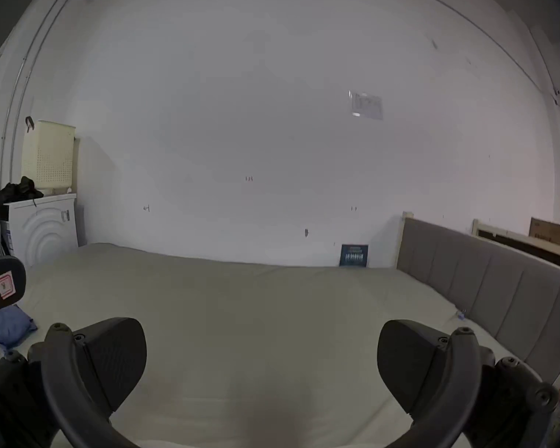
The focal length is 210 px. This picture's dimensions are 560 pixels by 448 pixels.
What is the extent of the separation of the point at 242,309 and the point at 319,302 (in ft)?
0.941

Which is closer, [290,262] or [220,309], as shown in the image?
[220,309]

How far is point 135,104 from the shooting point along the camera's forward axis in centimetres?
98.2

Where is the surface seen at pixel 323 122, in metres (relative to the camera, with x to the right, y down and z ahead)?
(0.254, -0.565, 1.070)

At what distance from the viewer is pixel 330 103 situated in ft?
3.450

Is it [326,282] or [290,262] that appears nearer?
[326,282]

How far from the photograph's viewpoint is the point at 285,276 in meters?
0.969

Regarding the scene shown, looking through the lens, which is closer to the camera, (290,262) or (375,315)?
(375,315)

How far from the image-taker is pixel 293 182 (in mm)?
1121

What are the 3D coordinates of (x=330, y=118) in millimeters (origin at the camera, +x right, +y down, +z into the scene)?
(297, -595, 1067)

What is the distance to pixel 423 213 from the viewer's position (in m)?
1.185

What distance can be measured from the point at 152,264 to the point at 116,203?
567 millimetres

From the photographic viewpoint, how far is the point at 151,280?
2.511ft

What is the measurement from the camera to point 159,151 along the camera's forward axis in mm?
1051

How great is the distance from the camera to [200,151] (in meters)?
1.067

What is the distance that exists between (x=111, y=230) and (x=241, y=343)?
48.93 inches

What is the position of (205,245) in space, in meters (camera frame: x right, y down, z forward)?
(-0.431, 0.129, 1.157)

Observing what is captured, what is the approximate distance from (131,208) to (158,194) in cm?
22.7

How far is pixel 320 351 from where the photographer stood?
0.489 m

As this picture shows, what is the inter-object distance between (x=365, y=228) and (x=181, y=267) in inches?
41.06

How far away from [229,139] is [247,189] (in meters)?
0.300
